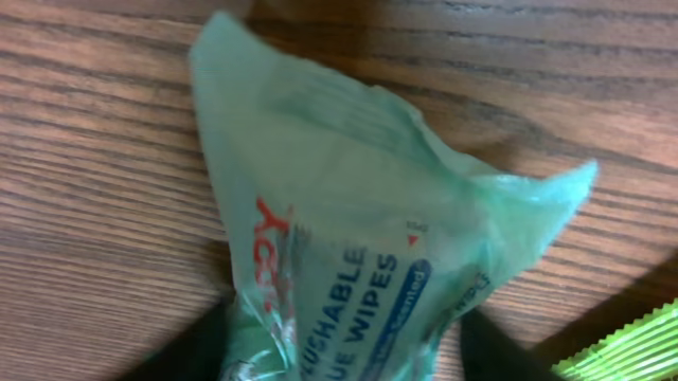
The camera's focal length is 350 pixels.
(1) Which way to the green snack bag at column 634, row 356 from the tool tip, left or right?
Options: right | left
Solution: right
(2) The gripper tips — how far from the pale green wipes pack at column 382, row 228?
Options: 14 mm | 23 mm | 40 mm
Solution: 40 mm
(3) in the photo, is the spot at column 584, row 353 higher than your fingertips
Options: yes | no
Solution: no
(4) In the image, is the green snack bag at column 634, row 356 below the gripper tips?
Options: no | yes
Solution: yes
